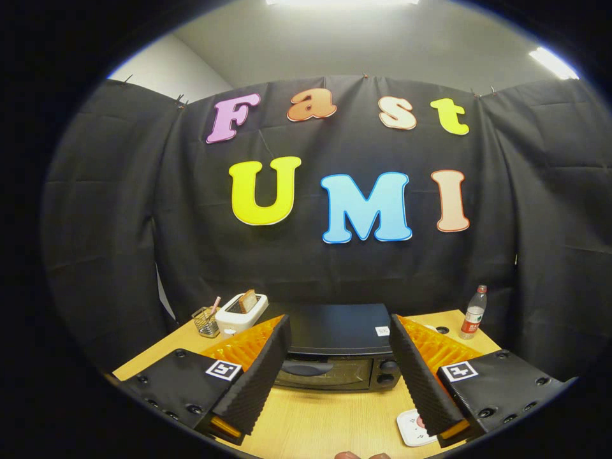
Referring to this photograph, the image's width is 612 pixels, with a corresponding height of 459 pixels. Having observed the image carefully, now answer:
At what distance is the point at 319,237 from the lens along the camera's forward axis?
30.77 inches

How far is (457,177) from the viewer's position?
2.212 ft

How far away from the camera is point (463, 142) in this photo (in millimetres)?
662

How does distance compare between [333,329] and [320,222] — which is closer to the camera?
[333,329]

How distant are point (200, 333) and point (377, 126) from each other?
1.181 meters

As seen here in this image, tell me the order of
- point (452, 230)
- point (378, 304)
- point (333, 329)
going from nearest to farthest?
point (333, 329) < point (378, 304) < point (452, 230)

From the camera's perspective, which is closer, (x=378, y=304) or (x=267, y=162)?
(x=378, y=304)

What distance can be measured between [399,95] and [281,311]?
1.151 m

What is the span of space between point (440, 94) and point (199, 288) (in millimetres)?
1671

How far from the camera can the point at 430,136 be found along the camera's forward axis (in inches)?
27.45

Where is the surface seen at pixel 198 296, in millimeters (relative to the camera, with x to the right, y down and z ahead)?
(-543, 360, 849)

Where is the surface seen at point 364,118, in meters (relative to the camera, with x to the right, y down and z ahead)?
(0.228, -0.563, 0.752)

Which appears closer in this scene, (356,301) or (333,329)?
(333,329)

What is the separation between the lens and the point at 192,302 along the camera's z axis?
849 millimetres

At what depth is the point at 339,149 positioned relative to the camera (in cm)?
77.1

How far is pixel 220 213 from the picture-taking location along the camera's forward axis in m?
0.842

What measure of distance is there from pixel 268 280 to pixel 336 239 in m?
0.339

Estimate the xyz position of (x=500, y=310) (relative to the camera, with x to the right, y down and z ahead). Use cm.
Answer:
(89.4, 45.4, 56.0)

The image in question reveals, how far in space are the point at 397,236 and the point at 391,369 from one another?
0.578m

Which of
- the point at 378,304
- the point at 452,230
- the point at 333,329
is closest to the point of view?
the point at 333,329

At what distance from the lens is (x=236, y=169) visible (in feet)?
2.744

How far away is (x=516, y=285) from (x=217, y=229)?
4.663 ft

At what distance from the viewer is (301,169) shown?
796 millimetres
